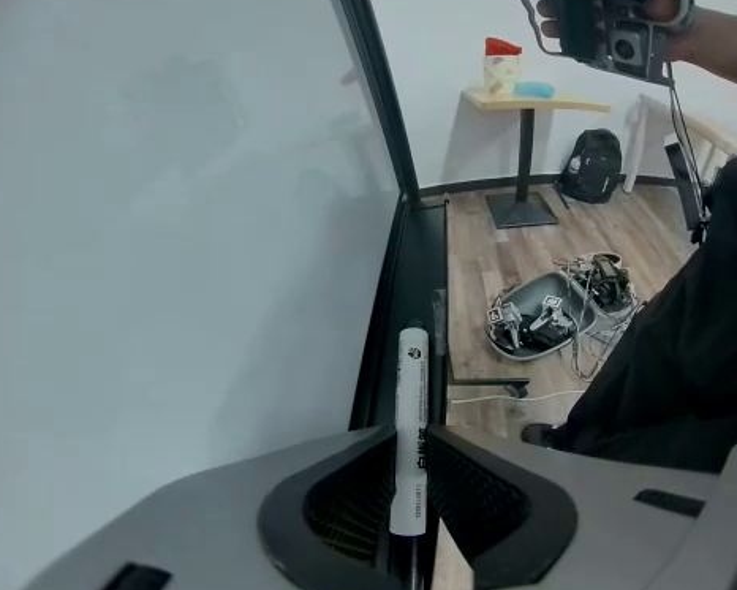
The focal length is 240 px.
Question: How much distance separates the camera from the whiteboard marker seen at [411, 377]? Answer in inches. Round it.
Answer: 4in

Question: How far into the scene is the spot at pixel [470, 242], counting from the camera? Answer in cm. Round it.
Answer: 121cm

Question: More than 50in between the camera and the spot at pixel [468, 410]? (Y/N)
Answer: N

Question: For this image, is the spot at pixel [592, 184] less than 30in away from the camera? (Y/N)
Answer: N

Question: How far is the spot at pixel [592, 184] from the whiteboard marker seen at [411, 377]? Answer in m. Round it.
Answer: 1.77m

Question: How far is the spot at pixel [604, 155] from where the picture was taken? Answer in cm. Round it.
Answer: 89cm

